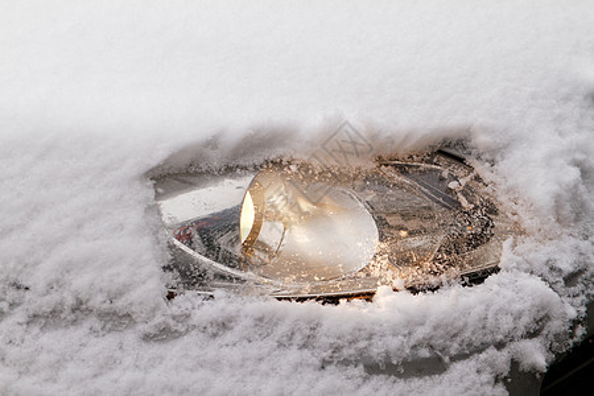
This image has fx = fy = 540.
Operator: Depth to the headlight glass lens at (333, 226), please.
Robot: 657mm
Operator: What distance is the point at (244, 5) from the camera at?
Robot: 878mm
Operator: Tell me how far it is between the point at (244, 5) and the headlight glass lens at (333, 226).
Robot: 432mm
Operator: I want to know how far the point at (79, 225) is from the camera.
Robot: 619mm
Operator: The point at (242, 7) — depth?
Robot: 875mm
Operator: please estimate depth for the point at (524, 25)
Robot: 856mm
